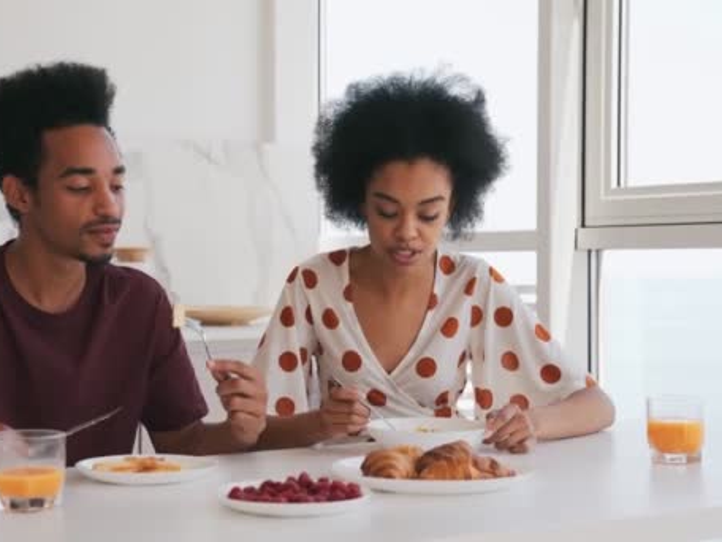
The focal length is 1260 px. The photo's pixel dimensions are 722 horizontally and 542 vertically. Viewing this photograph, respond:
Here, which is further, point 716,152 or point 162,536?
point 716,152

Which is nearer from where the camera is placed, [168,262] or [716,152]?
[716,152]

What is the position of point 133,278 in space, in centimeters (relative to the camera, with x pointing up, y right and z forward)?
(-1, -39, 217)

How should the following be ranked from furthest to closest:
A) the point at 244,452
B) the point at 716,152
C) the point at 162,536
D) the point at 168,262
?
the point at 168,262, the point at 716,152, the point at 244,452, the point at 162,536

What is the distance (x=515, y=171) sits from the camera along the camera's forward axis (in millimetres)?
3579

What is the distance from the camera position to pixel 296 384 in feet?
7.43

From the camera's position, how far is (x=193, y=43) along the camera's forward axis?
422 centimetres

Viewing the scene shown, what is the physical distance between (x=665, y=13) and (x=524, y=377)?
1.26 meters

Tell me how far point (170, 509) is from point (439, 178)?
97cm

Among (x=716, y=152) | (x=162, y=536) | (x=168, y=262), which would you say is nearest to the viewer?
(x=162, y=536)

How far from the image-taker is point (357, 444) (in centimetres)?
206

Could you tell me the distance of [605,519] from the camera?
1.45 m

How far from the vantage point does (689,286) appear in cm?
309

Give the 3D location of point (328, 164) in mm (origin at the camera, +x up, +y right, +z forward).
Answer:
(213, -65, 2503)

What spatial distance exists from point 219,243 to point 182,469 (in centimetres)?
256

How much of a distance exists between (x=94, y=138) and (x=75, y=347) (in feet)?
1.14

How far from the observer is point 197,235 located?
4.15 metres

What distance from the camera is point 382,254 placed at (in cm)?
226

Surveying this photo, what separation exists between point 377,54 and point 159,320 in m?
2.32

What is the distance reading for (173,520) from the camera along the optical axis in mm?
1415

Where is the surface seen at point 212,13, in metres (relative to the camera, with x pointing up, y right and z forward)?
(0.88, -0.50, 4.27)

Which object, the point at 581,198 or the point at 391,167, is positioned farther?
the point at 581,198

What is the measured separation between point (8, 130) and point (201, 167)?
80.1 inches
